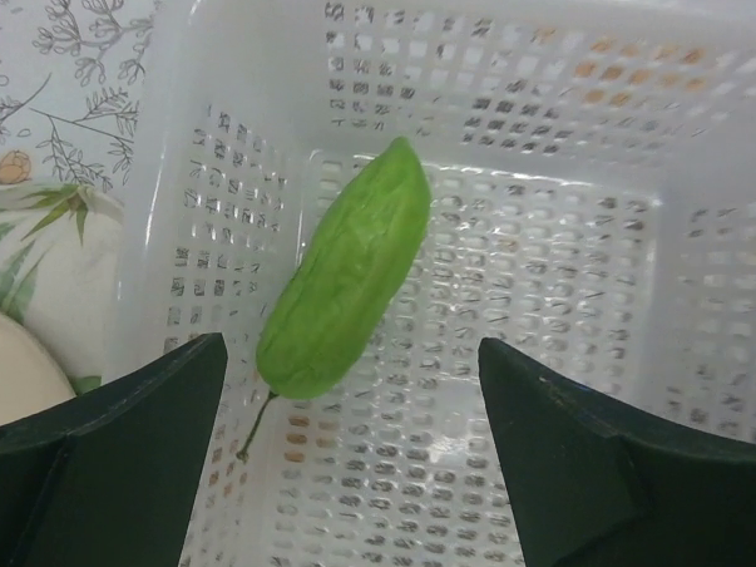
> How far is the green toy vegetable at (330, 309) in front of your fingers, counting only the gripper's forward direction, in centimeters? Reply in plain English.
Looking down the gripper's axis, the fingertips are behind the green toy vegetable at (330, 309) by 4.5 centimeters.
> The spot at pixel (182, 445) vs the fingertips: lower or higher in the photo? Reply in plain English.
The spot at pixel (182, 445) is lower in the photo.
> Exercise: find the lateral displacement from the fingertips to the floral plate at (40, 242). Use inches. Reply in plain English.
Measured left/right from the fingertips, the floral plate at (40, 242) sits 6.5 inches to the left.
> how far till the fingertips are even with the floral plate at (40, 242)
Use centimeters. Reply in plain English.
To be level with the floral plate at (40, 242), the gripper must still advance 10.0 centimeters.
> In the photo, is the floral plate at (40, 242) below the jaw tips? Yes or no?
No.
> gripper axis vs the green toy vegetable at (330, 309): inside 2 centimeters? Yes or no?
No
